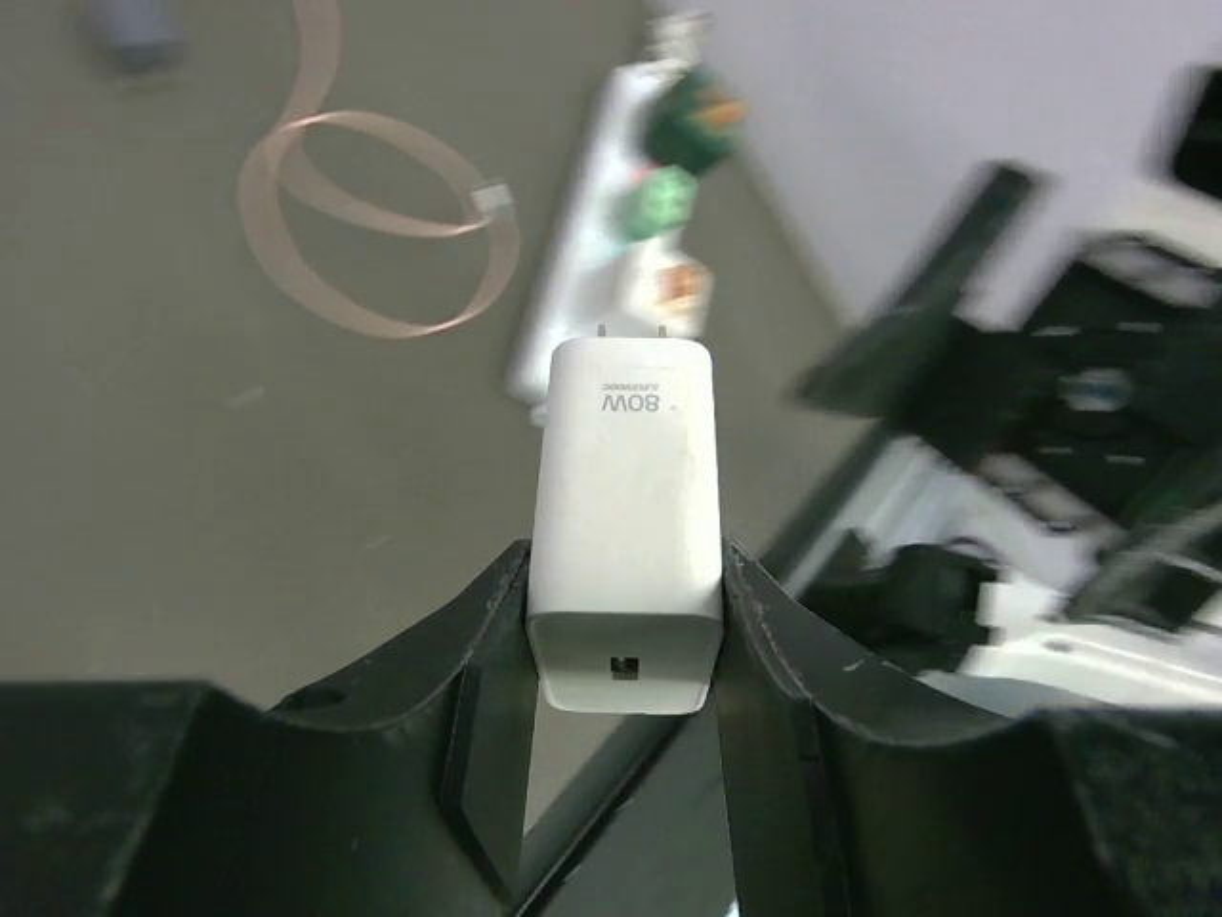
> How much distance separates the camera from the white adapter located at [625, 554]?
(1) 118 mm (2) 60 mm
1
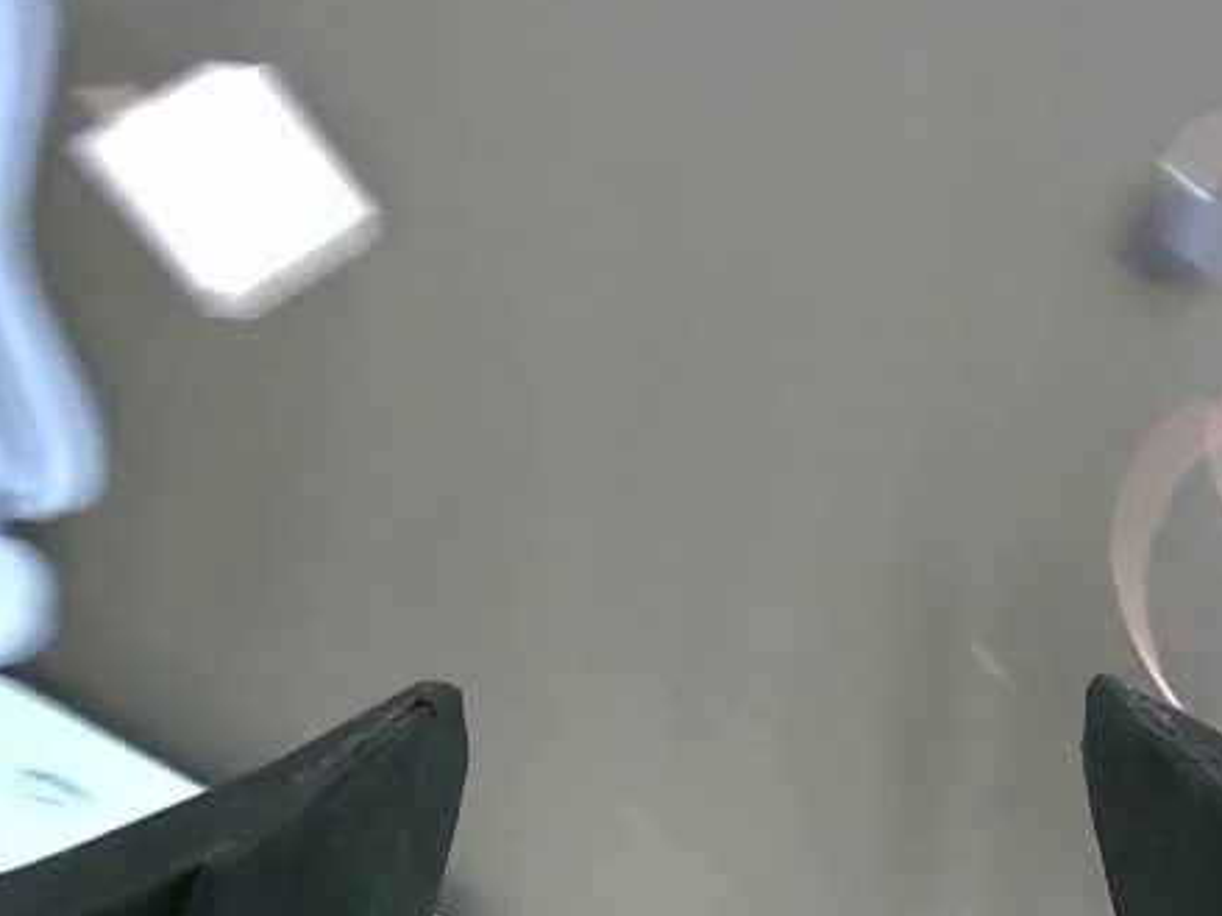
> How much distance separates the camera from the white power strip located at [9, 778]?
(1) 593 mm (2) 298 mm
2
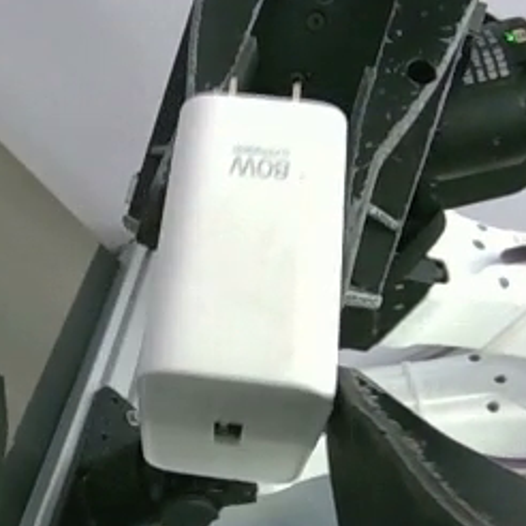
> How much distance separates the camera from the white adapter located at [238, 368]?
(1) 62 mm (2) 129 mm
2
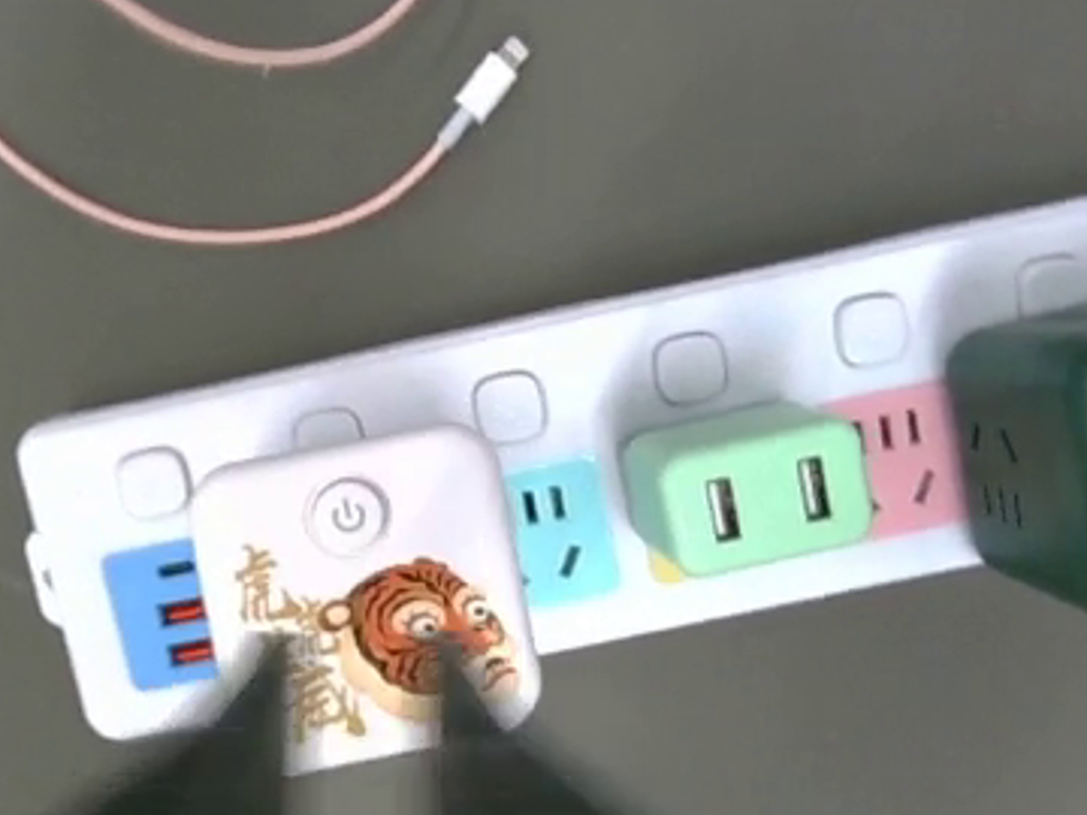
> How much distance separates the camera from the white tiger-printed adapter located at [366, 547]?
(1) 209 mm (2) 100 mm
1
